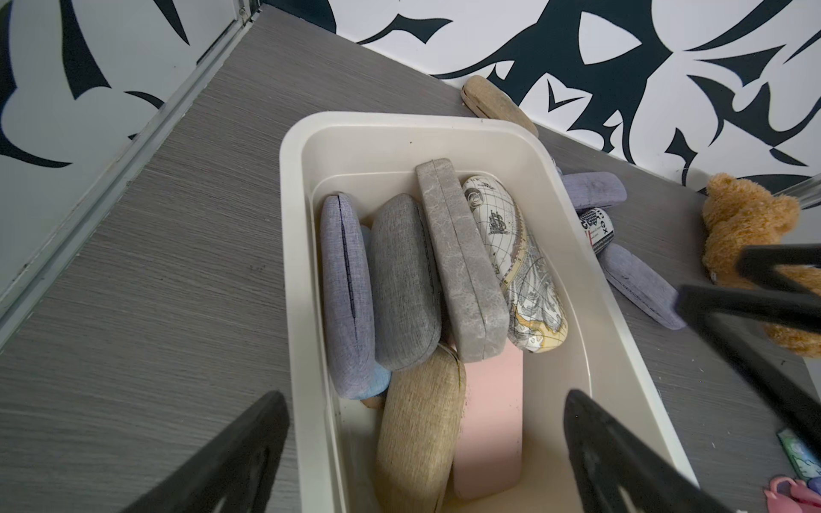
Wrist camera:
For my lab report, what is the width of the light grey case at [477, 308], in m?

The light grey case at [477, 308]: about 0.034 meters.

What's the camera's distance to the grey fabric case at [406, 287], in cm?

22.1 centimeters or so.

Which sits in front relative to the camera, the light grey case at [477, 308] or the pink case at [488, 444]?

The closer one is the light grey case.

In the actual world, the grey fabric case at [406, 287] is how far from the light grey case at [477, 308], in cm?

Around 6.4 centimeters.

